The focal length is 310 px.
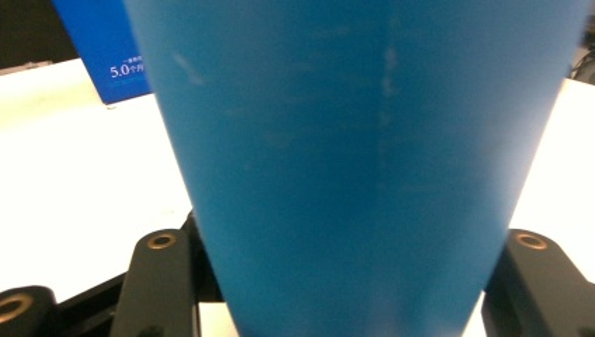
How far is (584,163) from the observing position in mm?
197

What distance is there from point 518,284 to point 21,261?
219mm

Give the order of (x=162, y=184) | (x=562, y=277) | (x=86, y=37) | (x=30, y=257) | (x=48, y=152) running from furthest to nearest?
(x=86, y=37) > (x=48, y=152) > (x=162, y=184) > (x=30, y=257) > (x=562, y=277)

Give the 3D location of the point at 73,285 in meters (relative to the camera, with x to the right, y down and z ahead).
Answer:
(-0.108, 0.057, 0.146)

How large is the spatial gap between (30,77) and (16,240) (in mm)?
344

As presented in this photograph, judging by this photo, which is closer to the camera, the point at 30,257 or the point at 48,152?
the point at 30,257

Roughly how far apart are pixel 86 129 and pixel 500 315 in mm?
325

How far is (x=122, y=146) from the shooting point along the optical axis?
0.820 ft

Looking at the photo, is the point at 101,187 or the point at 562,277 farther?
the point at 101,187

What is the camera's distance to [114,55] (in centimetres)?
29.7

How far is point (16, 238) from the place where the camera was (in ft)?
0.580

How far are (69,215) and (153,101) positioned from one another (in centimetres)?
16.1

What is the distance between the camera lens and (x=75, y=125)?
0.938ft

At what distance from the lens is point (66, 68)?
428 mm

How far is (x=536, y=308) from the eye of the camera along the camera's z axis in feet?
0.180

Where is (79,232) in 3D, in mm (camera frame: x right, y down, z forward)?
(-127, 38, 177)

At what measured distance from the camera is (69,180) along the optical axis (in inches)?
8.57
